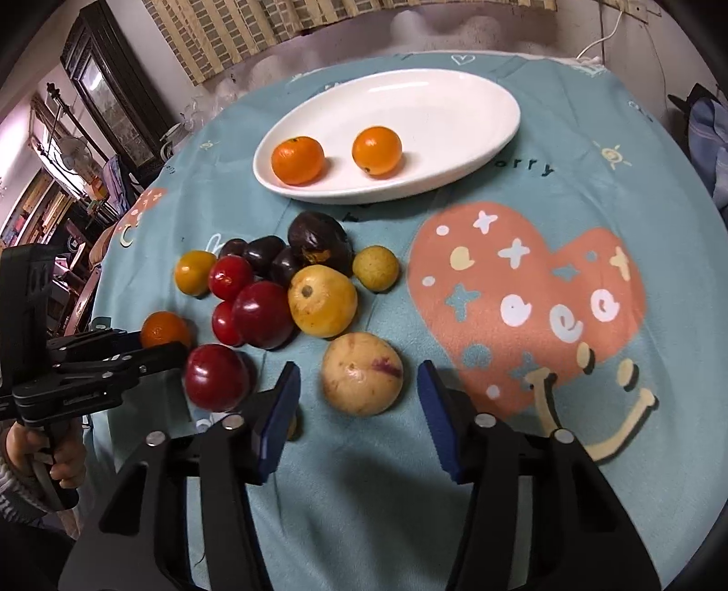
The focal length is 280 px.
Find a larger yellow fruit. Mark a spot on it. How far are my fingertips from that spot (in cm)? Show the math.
Where the fingertips would meet: at (363, 374), depth: about 12.9 cm
Larger yellow fruit: at (322, 301), depth: about 13.5 cm
Ahead = object depth - fingertip depth = 13.5 - 12.9 = 0.6 cm
Right of the fingertips: about -2.0 cm
Down from the fingertips: about -3.4 cm
Total distance = sqrt(ahead^2 + right^2 + down^2) = sqrt(0.6^2 + (-2.0)^2 + (-3.4)^2) = 4.0 cm
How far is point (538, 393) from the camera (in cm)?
10.6
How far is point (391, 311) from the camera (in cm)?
15.3
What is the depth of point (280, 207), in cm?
23.1
